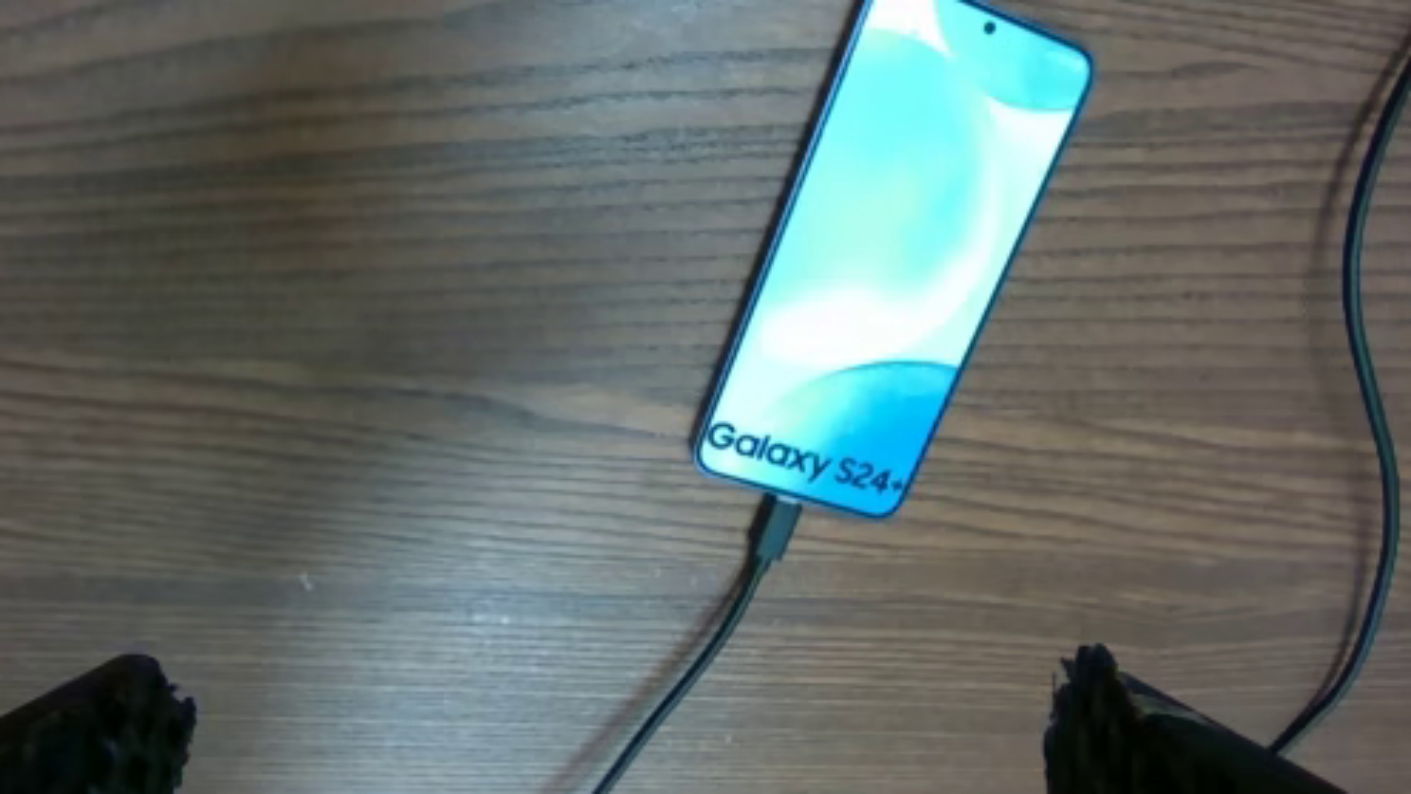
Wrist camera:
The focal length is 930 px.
Tip to tip, the phone located at (957, 92) measures about 16 centimeters.
The camera sees the phone located at (957, 92) at a depth of 27 centimeters.
